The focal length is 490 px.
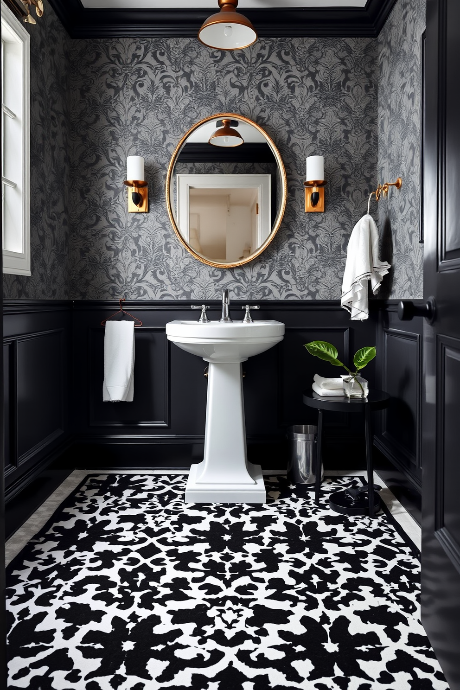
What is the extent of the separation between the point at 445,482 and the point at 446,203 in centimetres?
64

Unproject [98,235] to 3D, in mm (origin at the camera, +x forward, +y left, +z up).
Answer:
(2861, 764, 635)

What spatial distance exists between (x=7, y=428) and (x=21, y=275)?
664 mm

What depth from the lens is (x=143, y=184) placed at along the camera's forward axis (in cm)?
279

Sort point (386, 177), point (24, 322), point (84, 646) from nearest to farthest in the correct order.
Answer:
point (84, 646), point (24, 322), point (386, 177)

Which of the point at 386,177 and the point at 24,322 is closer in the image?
the point at 24,322

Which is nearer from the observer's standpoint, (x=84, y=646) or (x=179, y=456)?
(x=84, y=646)

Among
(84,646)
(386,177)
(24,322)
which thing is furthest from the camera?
(386,177)

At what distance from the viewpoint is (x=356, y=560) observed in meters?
1.84

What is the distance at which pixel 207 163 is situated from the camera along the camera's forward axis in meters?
2.79

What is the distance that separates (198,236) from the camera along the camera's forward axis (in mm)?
2807

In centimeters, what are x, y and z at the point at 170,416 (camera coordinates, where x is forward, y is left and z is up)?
(288, 35, -42)

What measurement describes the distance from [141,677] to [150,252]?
2.13 m

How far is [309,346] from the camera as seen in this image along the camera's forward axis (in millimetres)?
2373

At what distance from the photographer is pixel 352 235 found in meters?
2.62

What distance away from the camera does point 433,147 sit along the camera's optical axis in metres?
1.17

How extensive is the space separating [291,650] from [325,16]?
3.00 meters

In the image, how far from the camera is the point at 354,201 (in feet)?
9.35

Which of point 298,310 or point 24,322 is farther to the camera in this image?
point 298,310

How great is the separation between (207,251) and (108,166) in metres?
0.75

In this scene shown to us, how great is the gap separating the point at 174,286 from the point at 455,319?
6.60ft

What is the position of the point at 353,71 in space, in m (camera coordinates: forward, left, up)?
(2.80, -0.70, 1.55)

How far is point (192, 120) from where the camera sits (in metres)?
2.81
